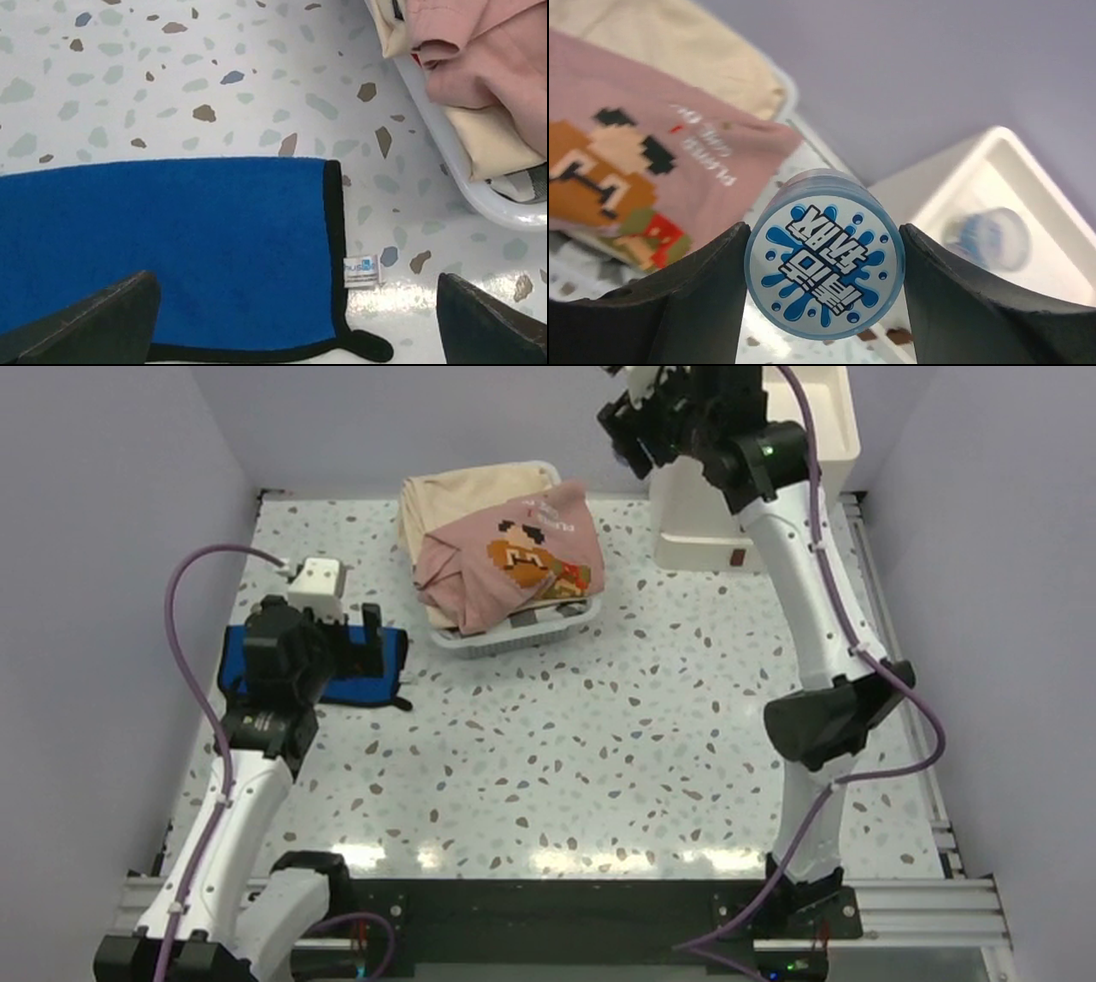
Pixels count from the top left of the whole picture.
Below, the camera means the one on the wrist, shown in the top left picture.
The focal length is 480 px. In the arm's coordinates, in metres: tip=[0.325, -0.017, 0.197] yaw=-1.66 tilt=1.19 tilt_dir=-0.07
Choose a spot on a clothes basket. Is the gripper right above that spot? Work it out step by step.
Clothes basket: pixel (510, 207)
Spot straight below the gripper: (313, 334)
Error right in the image: about 0.104 m
Error up in the image: about 0.054 m
Image right, in the arm's axes = (cos(yaw), sin(yaw)) = (cos(-1.66), sin(-1.66)) = (-0.089, -0.996)
Image up, in the arm's axes = (-sin(yaw), cos(yaw)) = (0.996, -0.089)
Move = error right * image right + error up * image up = 0.104 * (-0.089, -0.996) + 0.054 * (0.996, -0.089) = (0.045, -0.108) m
New position = tip + move = (0.325, -0.017) + (0.045, -0.108) = (0.370, -0.125) m
Distance to move = sqrt(0.045^2 + (-0.108)^2) = 0.117 m
Lined up (within 0.02 m)? 0.117 >= 0.02, so no
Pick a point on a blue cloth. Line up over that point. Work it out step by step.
Blue cloth: pixel (130, 244)
Spot straight below the gripper: (313, 334)
Error right in the image: about -0.130 m
Error up in the image: about 0.061 m
Image right, in the arm's axes = (cos(yaw), sin(yaw)) = (cos(-1.66), sin(-1.66)) = (-0.089, -0.996)
Image up, in the arm's axes = (-sin(yaw), cos(yaw)) = (0.996, -0.089)
Move = error right * image right + error up * image up = -0.130 * (-0.089, -0.996) + 0.061 * (0.996, -0.089) = (0.072, 0.124) m
New position = tip + move = (0.325, -0.017) + (0.072, 0.124) = (0.397, 0.107) m
Distance to move = sqrt(0.072^2 + 0.124^2) = 0.143 m
Lined up already (within 0.02 m)? 0.143 >= 0.02, so no
